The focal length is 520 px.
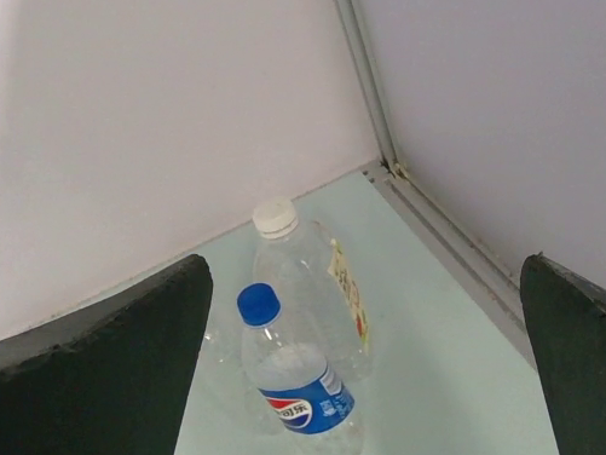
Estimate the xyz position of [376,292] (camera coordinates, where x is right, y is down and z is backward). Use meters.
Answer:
(0.098, 0.085, -0.685)

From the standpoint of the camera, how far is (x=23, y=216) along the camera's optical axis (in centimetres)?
82.5

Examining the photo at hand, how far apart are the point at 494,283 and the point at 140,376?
1.999 ft

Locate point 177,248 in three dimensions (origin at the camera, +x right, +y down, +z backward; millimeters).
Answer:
(-211, 35, -924)

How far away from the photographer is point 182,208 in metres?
0.891

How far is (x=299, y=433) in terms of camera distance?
495 millimetres

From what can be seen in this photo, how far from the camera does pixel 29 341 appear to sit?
96mm

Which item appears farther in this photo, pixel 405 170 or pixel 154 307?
pixel 405 170

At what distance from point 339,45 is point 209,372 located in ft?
1.721

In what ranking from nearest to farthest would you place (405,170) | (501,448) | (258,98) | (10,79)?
(501,448)
(10,79)
(258,98)
(405,170)

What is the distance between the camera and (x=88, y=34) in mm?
726

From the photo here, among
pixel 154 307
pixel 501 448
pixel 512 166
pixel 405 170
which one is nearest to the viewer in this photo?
pixel 154 307

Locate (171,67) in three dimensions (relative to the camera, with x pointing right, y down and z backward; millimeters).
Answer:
(-190, -234, -775)

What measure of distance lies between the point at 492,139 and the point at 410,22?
0.617 ft

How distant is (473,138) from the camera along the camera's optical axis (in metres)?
0.593

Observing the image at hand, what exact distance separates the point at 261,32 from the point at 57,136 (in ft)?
1.082

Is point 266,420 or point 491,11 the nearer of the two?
point 491,11

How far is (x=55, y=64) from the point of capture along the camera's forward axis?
734 millimetres

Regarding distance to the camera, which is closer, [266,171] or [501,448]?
[501,448]

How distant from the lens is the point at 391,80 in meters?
0.774

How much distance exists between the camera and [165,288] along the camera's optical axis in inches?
4.83

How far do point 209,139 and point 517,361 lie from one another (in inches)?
22.07

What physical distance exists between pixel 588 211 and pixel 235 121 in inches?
22.15
